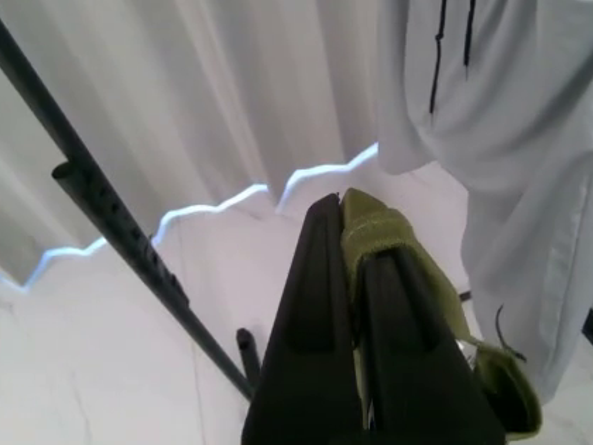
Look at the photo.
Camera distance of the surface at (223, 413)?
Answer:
101.8 centimetres
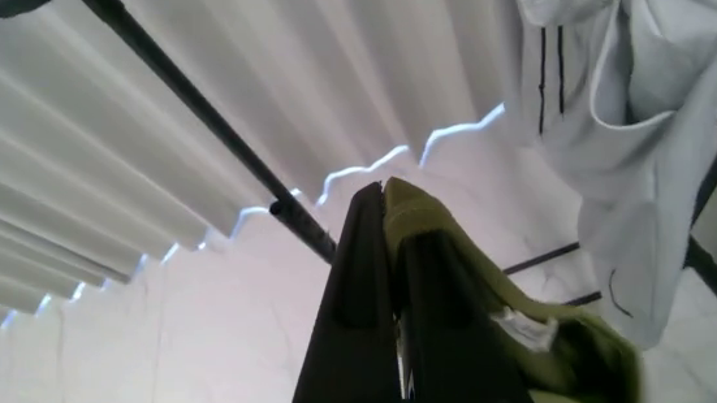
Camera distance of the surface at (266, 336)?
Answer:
138.2 centimetres
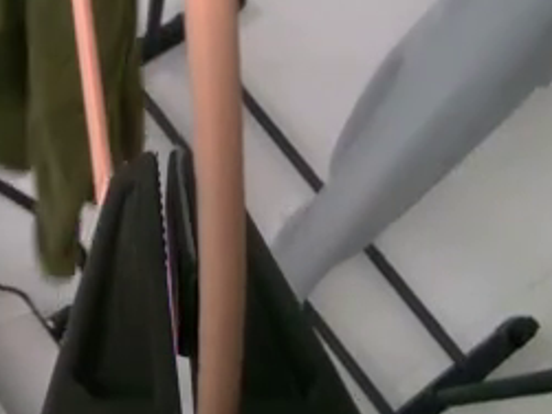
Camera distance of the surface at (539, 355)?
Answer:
119.8 centimetres
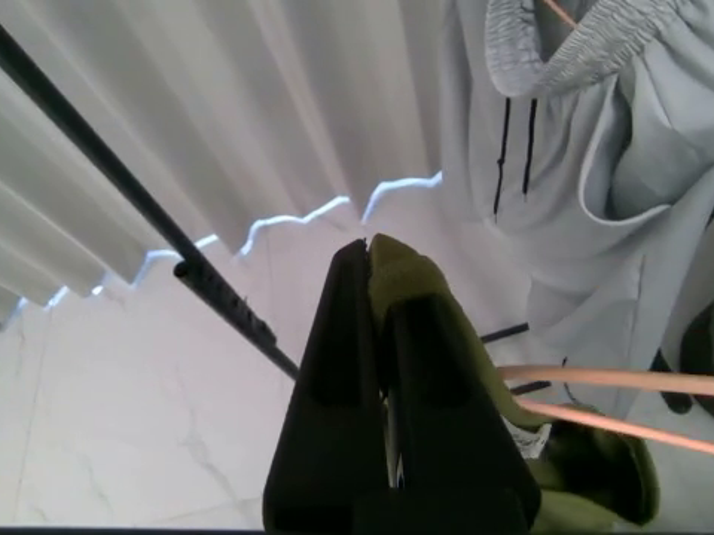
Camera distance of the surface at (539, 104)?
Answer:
46.3 centimetres
